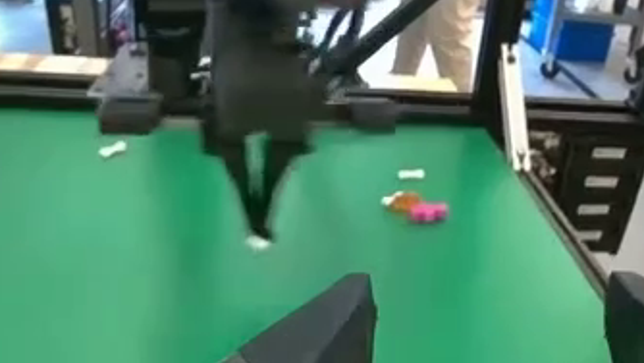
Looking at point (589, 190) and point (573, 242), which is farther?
point (589, 190)

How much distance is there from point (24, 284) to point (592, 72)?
3649 millimetres

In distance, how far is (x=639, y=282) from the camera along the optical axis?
9.3 cm

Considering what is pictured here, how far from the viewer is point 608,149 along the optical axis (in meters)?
0.75

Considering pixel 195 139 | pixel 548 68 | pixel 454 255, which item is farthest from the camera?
pixel 548 68

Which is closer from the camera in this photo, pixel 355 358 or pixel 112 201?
pixel 355 358

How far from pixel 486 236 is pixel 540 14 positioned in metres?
3.40

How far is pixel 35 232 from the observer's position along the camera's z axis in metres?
0.50

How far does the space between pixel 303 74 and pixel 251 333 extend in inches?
6.67

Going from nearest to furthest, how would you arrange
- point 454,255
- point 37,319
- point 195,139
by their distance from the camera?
1. point 37,319
2. point 454,255
3. point 195,139

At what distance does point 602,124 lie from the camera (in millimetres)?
741

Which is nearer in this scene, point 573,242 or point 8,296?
point 8,296

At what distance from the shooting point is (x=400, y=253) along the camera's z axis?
19.61 inches

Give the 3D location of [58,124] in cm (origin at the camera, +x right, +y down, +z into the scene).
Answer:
(-25.7, -5.6, 67.7)

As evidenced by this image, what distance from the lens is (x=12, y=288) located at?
0.44 meters

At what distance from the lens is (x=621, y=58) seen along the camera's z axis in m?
3.75

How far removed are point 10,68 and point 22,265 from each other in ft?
1.34

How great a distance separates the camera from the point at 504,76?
0.68 meters

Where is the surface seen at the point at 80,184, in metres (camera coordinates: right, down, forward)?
(-0.201, 0.003, 0.573)

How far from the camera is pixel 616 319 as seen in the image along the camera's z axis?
0.309ft

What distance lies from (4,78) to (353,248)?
449 millimetres

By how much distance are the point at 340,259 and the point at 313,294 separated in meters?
0.05

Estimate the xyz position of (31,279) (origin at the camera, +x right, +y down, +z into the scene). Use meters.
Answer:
(-0.189, 0.065, 0.453)
